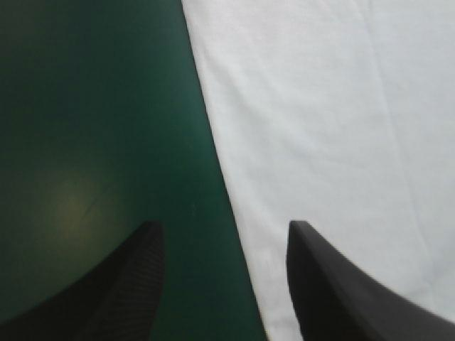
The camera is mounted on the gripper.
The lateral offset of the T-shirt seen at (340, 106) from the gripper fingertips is 3 inches right.
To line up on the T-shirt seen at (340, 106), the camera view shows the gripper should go up.
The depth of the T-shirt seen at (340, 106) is 10 inches.
